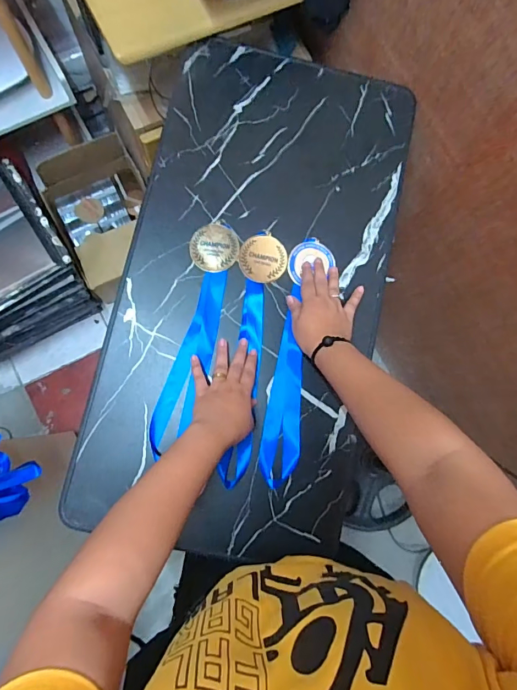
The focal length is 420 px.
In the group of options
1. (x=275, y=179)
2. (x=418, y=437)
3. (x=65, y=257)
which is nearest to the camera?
(x=418, y=437)

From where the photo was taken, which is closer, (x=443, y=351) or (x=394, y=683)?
(x=394, y=683)

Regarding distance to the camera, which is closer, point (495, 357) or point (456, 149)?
point (456, 149)

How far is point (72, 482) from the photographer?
57.8 centimetres

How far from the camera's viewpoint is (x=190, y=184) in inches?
25.81

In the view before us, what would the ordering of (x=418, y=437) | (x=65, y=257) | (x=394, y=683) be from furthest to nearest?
(x=65, y=257) > (x=418, y=437) > (x=394, y=683)

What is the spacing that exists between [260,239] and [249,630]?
50.7 cm

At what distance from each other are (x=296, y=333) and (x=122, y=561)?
362 millimetres

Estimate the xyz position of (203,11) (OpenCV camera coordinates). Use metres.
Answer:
(-0.088, -0.536, 0.668)

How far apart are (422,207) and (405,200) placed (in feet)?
0.15

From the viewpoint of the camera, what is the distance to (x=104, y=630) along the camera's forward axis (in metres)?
0.31

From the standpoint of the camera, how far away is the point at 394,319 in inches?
45.95

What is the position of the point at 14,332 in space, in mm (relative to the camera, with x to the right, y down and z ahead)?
(-656, -33, 1115)

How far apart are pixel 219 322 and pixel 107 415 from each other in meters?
0.21

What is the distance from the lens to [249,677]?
0.27m

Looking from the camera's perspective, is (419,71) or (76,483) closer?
(76,483)

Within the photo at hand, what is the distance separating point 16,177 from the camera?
1.07 meters

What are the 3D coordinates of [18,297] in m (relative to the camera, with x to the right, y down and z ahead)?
(-0.593, -0.116, 1.028)

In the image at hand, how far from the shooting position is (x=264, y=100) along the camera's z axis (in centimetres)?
69.0

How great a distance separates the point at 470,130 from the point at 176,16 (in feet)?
1.65

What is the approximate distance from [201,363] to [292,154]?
0.37 metres

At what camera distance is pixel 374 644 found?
25.4 centimetres

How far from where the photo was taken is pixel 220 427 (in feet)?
1.64
